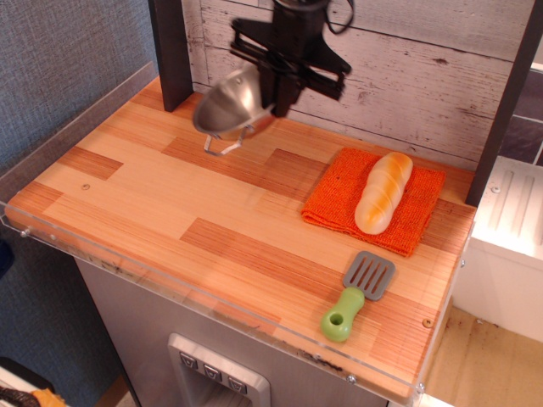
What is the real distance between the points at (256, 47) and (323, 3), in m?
0.079
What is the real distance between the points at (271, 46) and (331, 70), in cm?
4.9
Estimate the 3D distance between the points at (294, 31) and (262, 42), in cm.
3.3
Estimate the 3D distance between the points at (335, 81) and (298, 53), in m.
0.037
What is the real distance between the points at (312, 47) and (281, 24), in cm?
3.7
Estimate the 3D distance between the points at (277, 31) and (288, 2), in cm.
3.1
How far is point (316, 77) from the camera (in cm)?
40.8
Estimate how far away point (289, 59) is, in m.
0.393
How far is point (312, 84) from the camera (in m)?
0.409
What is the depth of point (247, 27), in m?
0.404
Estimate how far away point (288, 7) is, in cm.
35.1
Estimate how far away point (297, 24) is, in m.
0.368
